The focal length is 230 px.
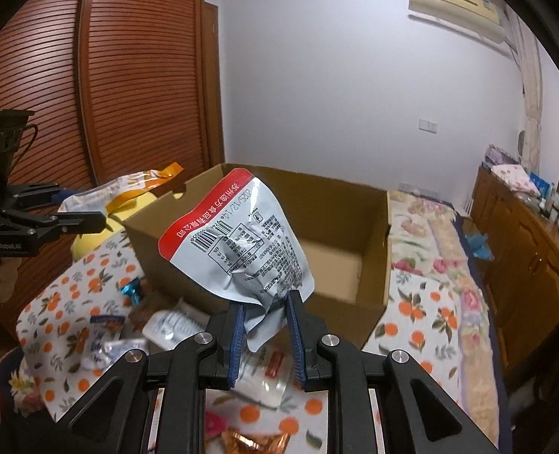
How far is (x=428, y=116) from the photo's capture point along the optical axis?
4.818 feet

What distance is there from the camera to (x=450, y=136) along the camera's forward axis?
1.464 metres

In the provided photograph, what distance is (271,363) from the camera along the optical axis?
22.4 cm

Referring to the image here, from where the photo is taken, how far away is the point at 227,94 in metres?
2.008

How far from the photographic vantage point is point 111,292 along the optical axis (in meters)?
0.295

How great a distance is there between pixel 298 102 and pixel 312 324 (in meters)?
2.099

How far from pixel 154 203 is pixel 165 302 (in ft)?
0.453

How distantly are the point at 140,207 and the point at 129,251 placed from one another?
0.364m

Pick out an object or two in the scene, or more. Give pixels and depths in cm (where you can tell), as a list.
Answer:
- bed [433,241]: 88.2 cm
- orange-print tablecloth [64,286]

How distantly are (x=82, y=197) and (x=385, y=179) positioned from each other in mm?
2139

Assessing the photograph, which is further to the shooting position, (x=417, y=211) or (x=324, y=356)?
(x=417, y=211)

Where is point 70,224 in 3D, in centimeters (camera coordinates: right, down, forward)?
(-16.0, -0.3, 12.4)

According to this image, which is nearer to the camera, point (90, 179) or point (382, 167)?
point (90, 179)

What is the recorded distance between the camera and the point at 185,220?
10.5 cm

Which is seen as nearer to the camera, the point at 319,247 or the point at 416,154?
the point at 319,247

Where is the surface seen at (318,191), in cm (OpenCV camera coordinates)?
(6.4, -5.8, 37.7)

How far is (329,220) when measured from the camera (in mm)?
392

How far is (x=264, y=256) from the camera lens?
110 mm
